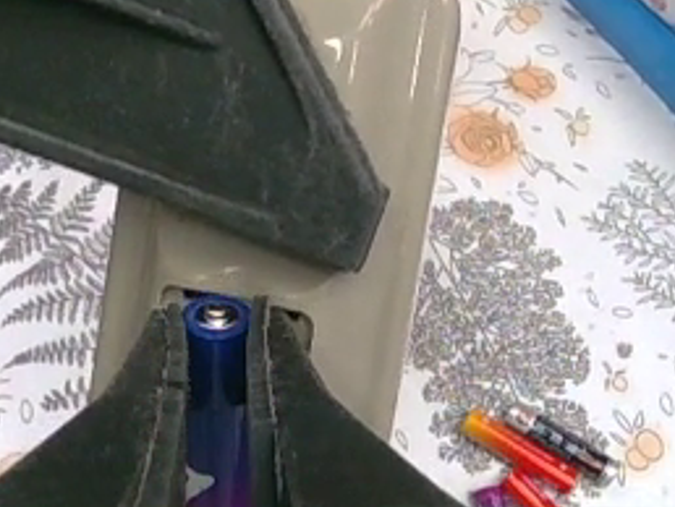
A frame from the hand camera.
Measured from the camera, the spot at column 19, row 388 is 0.386 meters away.
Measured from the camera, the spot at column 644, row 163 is 0.446 meters away.
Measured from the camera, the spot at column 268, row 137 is 0.141 meters away.
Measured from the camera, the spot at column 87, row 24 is 0.142 meters away.
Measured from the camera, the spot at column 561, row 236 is 0.428 meters away.
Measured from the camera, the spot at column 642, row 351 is 0.408 meters away.
